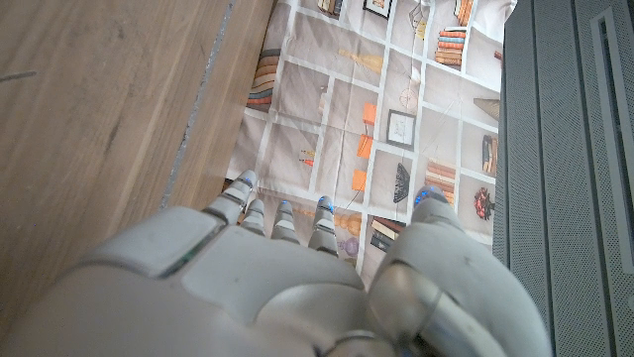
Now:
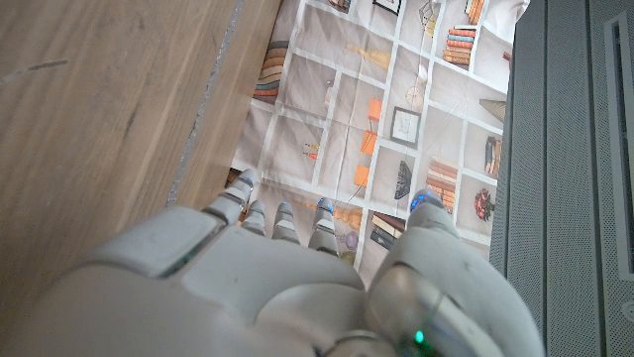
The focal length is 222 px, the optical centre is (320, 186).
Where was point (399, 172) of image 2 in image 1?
[397, 174]
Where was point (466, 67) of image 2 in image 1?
[458, 68]
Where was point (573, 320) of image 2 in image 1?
[579, 317]
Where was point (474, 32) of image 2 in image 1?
[464, 33]
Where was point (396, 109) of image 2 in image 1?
[391, 112]
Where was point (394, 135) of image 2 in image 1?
[390, 138]
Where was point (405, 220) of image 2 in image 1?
[405, 222]
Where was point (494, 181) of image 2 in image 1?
[493, 180]
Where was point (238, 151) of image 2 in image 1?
[232, 161]
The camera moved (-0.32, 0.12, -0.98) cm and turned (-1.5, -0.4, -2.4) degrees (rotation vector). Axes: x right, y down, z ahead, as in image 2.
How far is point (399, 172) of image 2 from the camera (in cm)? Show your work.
In image 1: (397, 174)
Lens distortion: small
With the camera's turn undone = (397, 174) rotated by (1.5, 0.4, 2.4) degrees = (399, 171)
Disparity in y = 171 - 172 = -1 px, too small to triangulate
Depth by eye: about 66.9 cm
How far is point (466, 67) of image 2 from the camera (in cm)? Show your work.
In image 1: (458, 68)
Lens distortion: small, but non-square pixels can throw off triangulation
Depth by eye: about 76.0 cm
